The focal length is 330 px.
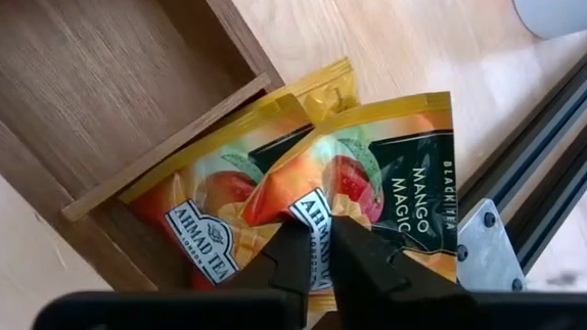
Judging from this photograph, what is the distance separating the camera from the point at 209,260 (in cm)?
11.1

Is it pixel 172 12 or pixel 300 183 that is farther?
pixel 172 12

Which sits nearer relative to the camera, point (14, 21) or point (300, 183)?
point (300, 183)

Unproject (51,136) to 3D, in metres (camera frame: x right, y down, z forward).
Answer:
(-0.094, -0.011, 0.125)

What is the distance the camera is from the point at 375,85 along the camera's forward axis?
19.9 cm

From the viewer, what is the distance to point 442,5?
226 mm

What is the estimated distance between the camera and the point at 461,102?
235 millimetres

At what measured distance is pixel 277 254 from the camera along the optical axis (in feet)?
0.238

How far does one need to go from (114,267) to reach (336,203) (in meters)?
0.096

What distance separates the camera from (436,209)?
110 mm

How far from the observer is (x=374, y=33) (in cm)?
19.9

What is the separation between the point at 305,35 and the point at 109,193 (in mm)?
123

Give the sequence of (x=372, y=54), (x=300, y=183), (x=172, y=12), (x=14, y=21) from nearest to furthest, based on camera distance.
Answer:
(x=300, y=183) < (x=14, y=21) < (x=172, y=12) < (x=372, y=54)

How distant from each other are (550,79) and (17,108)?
1.219 feet

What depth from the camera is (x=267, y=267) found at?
6.6cm

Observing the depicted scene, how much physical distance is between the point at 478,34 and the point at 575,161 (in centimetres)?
14.9

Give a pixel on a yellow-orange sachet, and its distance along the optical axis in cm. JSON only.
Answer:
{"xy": [387, 185], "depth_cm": 10.7}

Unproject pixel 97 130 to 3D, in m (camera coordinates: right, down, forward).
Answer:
(-0.080, -0.014, 0.132)
